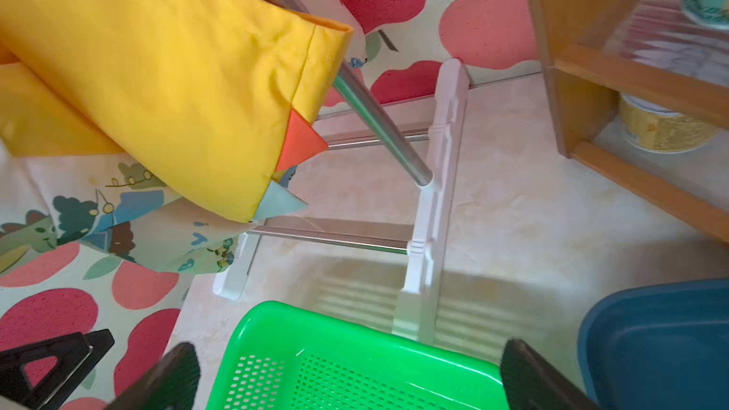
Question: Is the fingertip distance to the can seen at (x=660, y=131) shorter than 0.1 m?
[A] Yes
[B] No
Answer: B

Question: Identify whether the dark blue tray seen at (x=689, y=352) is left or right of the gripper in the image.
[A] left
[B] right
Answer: B

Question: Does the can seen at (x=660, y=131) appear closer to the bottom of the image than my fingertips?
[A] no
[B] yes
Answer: A

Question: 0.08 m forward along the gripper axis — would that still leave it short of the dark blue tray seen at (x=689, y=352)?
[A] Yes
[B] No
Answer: A

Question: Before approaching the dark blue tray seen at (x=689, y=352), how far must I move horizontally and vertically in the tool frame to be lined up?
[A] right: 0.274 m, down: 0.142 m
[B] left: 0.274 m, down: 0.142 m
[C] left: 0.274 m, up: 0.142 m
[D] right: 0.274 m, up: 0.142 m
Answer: A

